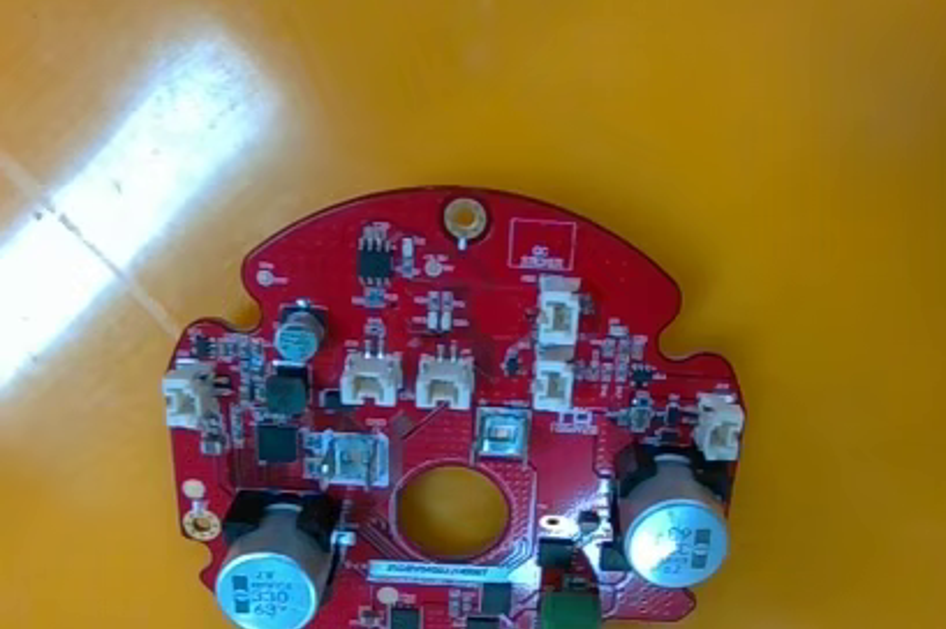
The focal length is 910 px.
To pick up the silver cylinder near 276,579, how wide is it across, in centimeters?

It measures about 1.7 cm.

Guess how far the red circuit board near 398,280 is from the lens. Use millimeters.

Roughly 135 mm.

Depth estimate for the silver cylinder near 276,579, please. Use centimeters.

Approximately 13.6 cm.

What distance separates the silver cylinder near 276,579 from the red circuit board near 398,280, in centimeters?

My estimate is 4.8 cm.

